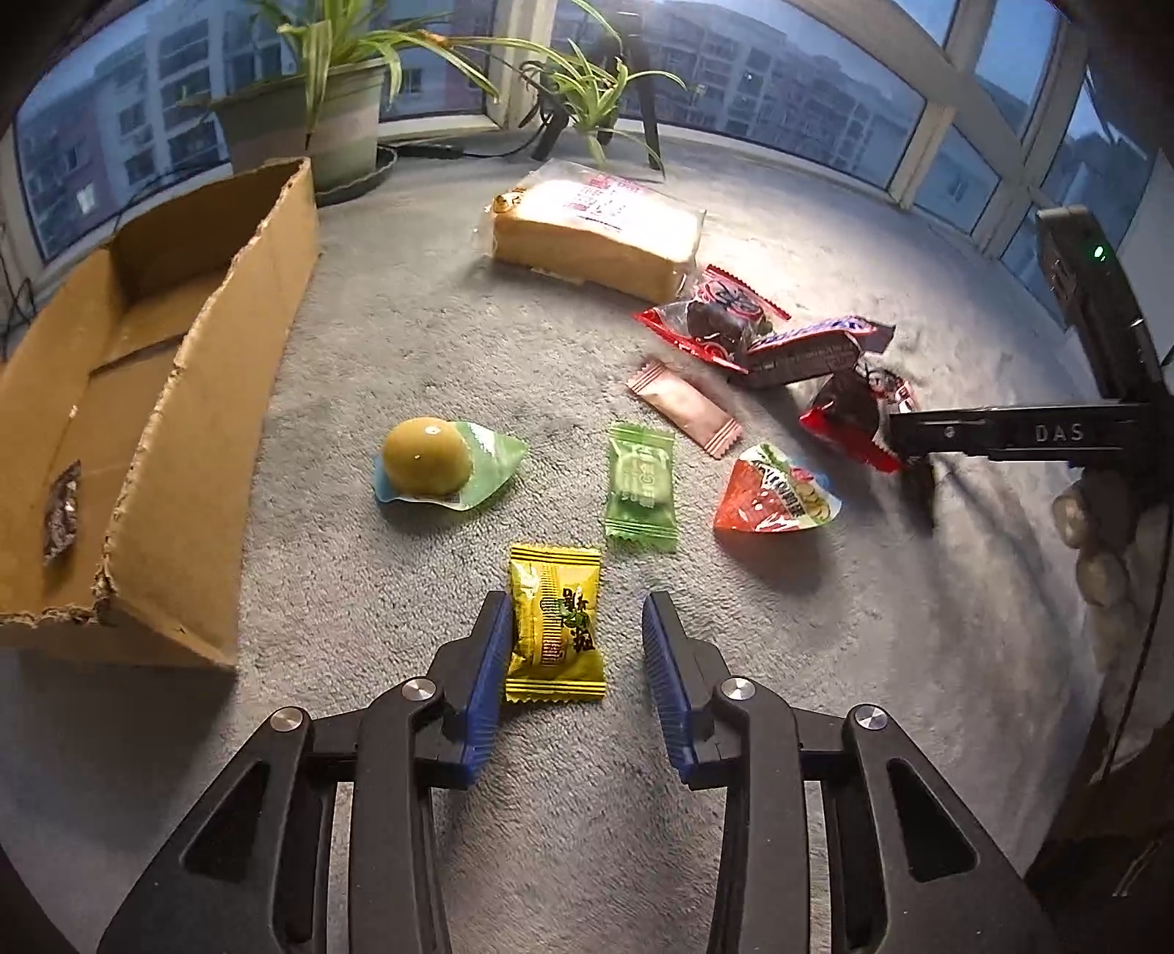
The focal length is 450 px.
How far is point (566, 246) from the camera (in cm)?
21.2
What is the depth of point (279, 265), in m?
0.146
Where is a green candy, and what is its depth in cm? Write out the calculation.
Pixel: (637, 514)
Opposite edges: (610, 487), (672, 487)
Size in the image = 672 - 610 = 62 px
True size: about 2.2 cm
Distance = focal length * true size / size in the image = 450 * 2.2 / 62 = 16.0 cm
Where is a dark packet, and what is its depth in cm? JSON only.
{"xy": [850, 412], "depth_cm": 16.7}
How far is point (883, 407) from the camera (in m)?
0.171
